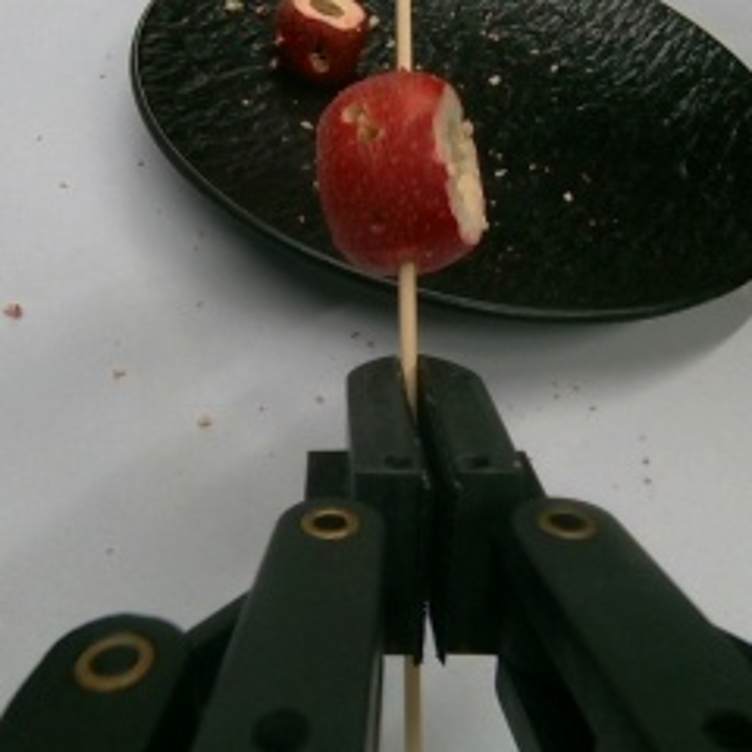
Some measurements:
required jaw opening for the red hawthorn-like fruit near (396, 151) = 2.0 cm
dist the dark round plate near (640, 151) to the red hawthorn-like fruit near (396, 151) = 17.0 cm
